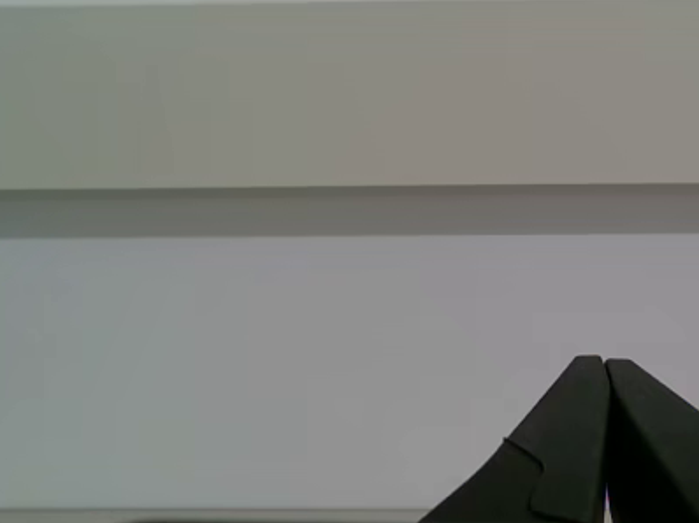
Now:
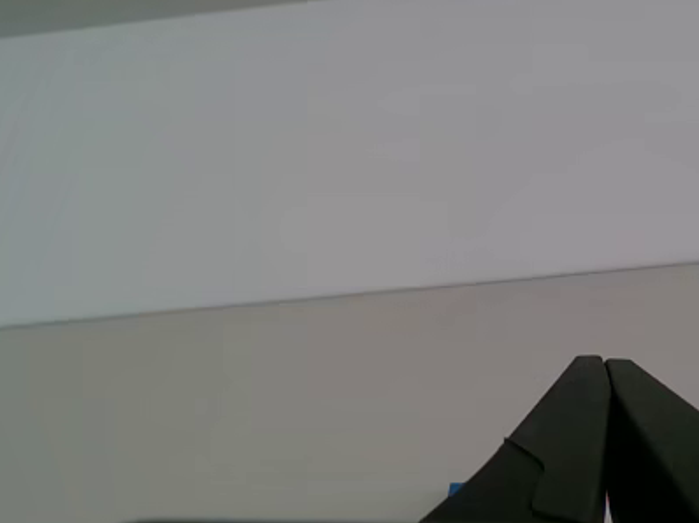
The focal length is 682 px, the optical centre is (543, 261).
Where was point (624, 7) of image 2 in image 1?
[620, 271]
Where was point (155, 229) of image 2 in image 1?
[144, 424]
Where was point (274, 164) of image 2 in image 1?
[276, 375]
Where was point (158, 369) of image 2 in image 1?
out of view
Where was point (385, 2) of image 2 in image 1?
[406, 245]
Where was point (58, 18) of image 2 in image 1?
[108, 228]
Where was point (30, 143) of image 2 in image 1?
[47, 332]
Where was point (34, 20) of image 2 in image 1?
[86, 227]
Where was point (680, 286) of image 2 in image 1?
out of view
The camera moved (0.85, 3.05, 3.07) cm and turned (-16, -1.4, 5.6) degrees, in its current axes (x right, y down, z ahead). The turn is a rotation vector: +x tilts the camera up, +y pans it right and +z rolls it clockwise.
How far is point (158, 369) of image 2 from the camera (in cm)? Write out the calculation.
Same point in image 1: out of view, so can't triangulate
Estimated depth ≈ 52.2 cm
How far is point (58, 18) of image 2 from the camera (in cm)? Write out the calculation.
Same point in image 1: (108, 228)
Lens distortion: too large to triangulate
Estimated depth ≈ 42.9 cm
